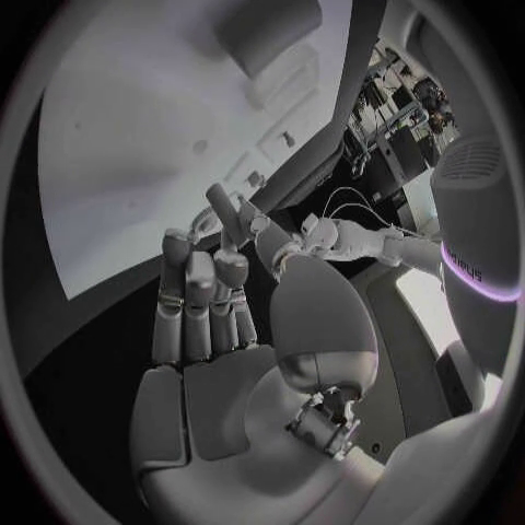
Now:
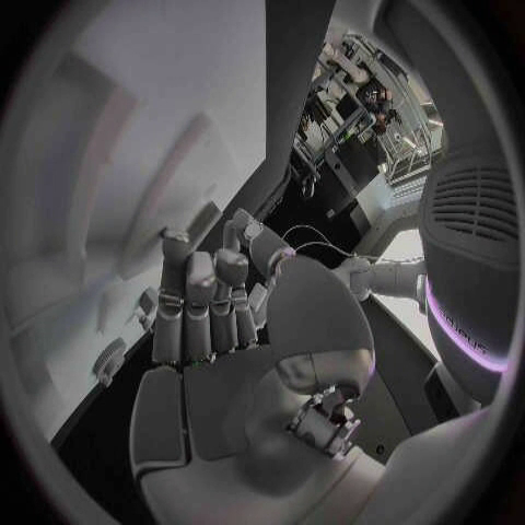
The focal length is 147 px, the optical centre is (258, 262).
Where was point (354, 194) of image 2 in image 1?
[402, 183]
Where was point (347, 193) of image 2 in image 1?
[394, 180]
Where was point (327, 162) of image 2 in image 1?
[379, 147]
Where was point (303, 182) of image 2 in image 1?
[354, 161]
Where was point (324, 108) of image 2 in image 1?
[380, 95]
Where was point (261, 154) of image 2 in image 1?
[328, 117]
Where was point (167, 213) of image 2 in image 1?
[291, 125]
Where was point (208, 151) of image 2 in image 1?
[314, 104]
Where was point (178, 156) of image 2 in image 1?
[305, 101]
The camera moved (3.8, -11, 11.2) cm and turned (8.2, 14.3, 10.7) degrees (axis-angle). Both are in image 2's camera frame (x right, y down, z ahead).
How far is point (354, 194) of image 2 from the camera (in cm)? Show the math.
Same point in image 1: (402, 183)
Lens distortion: too large to triangulate
Depth by eye ≈ 91.7 cm
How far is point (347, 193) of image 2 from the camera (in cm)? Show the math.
Same point in image 1: (394, 180)
Lens distortion: too large to triangulate
Depth by eye ≈ 92.3 cm
